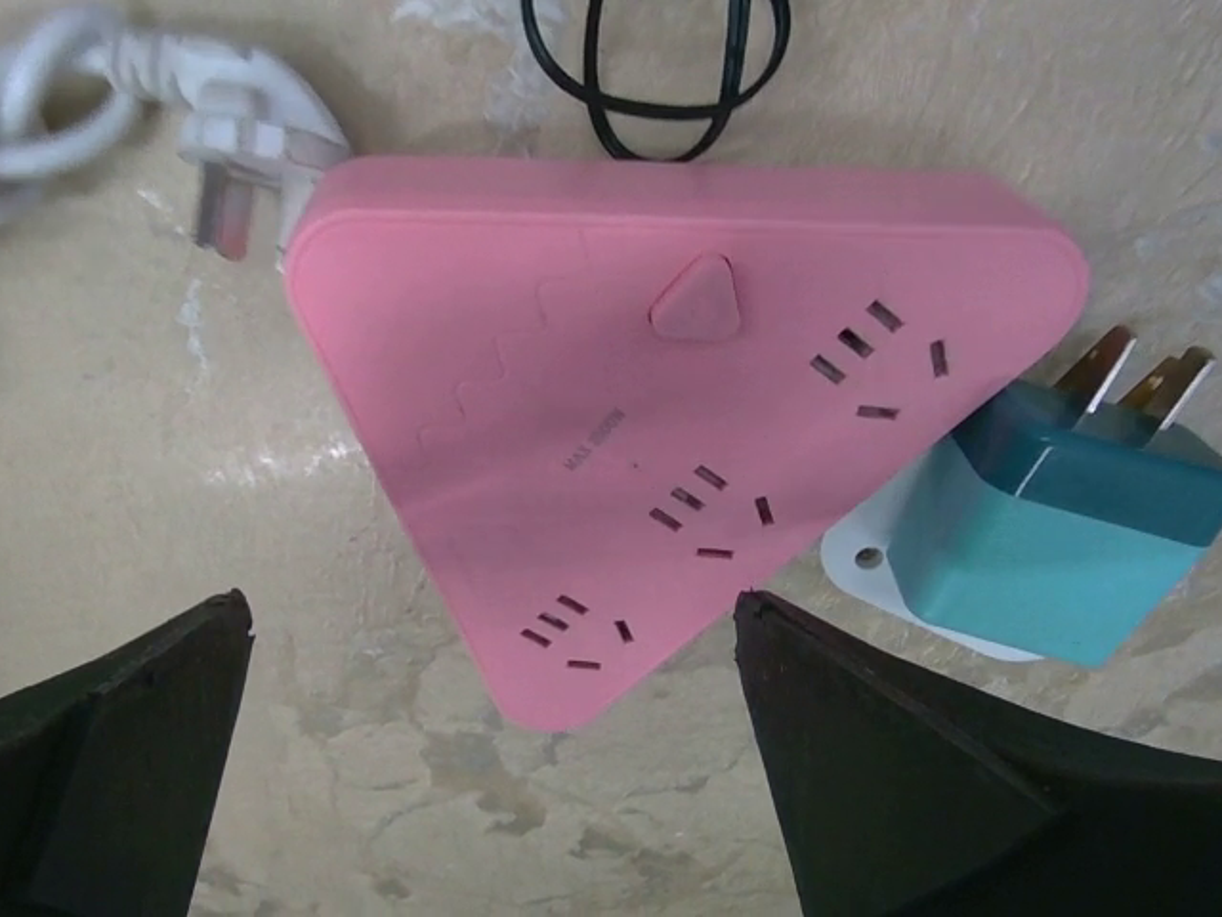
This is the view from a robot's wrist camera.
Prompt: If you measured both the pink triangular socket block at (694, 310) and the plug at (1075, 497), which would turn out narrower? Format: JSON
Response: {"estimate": "pink triangular socket block"}

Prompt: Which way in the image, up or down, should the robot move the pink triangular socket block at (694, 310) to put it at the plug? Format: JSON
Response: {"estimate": "down"}

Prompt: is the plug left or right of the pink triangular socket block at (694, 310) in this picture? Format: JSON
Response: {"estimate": "right"}

